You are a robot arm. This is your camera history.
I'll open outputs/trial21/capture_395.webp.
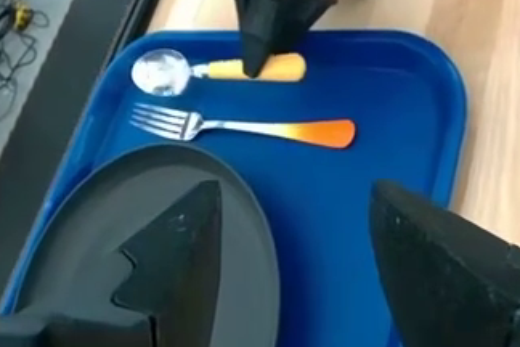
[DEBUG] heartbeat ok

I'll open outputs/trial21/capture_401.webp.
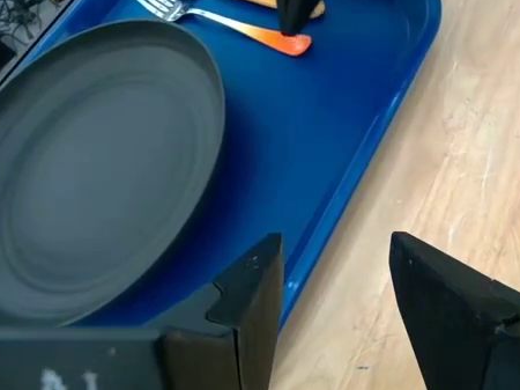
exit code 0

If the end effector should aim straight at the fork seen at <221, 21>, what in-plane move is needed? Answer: 8.1 cm to the left and 8.3 cm up
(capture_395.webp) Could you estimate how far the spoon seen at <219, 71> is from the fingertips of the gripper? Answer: 33.9 cm
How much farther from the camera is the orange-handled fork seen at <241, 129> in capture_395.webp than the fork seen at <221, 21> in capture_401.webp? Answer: 9.9 cm
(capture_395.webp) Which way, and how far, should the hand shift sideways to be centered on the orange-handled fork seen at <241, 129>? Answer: 2.1 cm to the left
